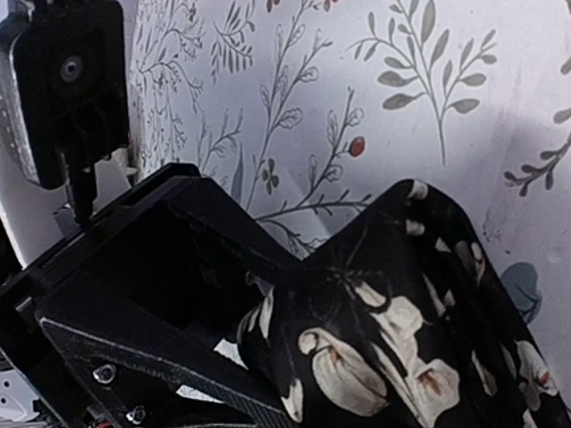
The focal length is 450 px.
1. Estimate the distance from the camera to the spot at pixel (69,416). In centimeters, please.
13.9
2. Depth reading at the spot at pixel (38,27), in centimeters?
9.3
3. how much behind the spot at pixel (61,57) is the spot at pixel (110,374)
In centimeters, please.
2.2
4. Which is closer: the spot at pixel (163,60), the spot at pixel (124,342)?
spot at pixel (124,342)
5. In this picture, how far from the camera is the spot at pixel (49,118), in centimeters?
10.8
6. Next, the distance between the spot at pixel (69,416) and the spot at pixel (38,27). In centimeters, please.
12.6
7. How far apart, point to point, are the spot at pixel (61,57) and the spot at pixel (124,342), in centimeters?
7.4
